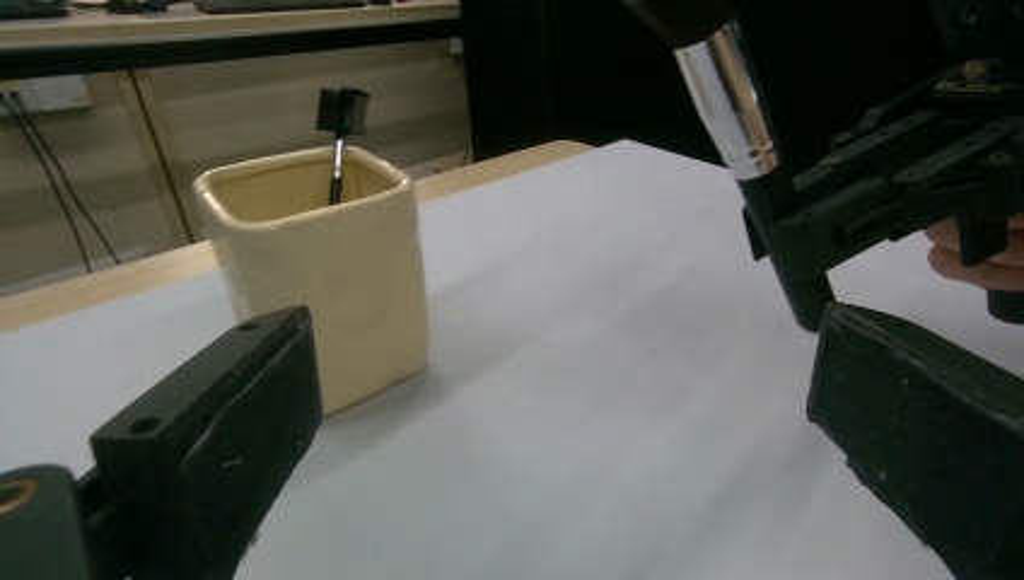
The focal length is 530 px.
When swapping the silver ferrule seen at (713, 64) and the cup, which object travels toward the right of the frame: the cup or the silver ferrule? The cup
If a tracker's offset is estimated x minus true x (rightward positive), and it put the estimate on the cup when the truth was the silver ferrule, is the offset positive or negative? Negative
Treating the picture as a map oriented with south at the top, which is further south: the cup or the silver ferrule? The silver ferrule
